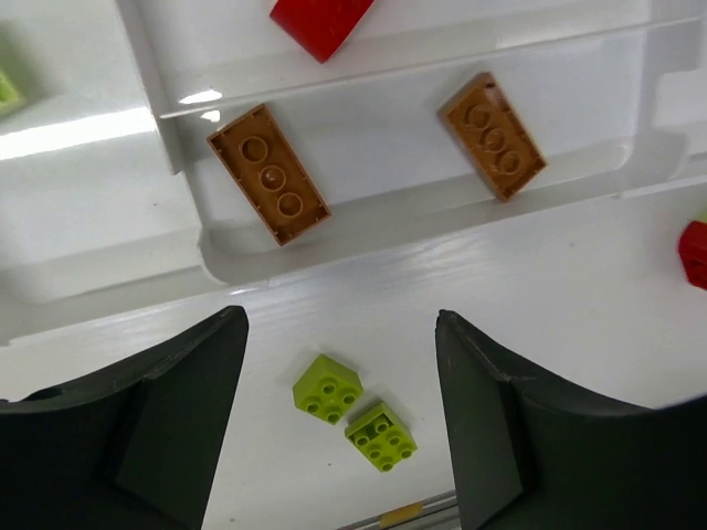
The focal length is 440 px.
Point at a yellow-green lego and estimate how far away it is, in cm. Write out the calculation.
Pixel: (327, 389)
Edge pixels: (308, 412), (346, 367)
Apparent size = sqrt((346 - 308)^2 + (412 - 367)^2) = 59 px
Physical size: about 3.6 cm
Distance from the camera = focal length * physical size / apparent size = 440 * 3.6 / 59 = 26.8 cm
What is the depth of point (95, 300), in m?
0.23
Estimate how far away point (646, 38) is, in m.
0.24
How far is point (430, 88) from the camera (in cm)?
22.6
